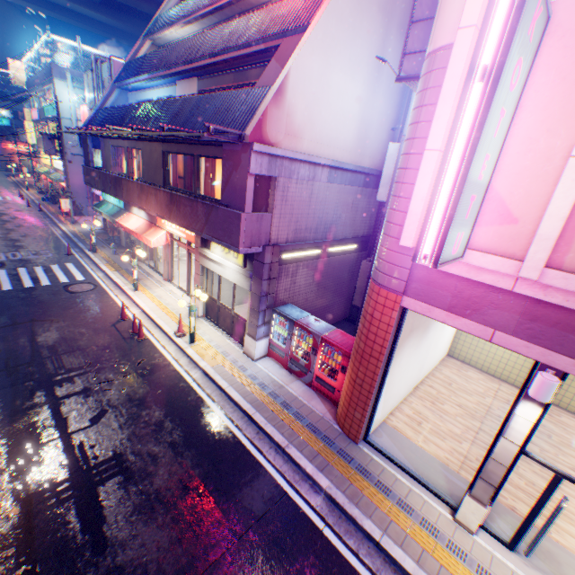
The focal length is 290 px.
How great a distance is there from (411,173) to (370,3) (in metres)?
7.34

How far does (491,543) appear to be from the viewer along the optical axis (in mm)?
6066

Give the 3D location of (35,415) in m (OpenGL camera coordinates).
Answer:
(-6.75, -3.43, -7.70)

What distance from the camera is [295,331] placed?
9.79 meters

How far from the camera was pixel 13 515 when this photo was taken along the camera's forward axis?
561 centimetres

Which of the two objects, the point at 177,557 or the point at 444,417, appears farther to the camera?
the point at 444,417

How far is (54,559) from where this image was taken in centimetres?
510

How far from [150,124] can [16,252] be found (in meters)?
13.8

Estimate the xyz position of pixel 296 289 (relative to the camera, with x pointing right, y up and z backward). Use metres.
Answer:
(0.34, -0.09, -11.34)

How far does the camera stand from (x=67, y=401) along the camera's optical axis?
8.27 meters

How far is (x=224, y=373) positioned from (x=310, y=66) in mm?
9859

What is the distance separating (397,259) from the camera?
20.4 feet

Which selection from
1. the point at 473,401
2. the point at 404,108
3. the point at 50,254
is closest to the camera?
the point at 473,401

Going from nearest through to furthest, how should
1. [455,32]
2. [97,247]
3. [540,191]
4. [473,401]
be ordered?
[540,191] → [455,32] → [473,401] → [97,247]

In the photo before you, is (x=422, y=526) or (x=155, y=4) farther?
(x=155, y=4)

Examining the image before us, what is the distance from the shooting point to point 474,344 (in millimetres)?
12195

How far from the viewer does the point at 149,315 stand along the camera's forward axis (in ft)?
42.6

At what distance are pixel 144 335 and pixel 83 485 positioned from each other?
5.94 meters

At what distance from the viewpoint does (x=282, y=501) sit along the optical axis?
6488mm

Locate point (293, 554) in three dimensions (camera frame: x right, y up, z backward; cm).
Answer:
(11, -521, -561)

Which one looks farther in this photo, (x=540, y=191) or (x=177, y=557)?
(x=177, y=557)

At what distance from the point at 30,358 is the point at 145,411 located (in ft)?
16.2

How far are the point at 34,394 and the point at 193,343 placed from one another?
15.7 ft
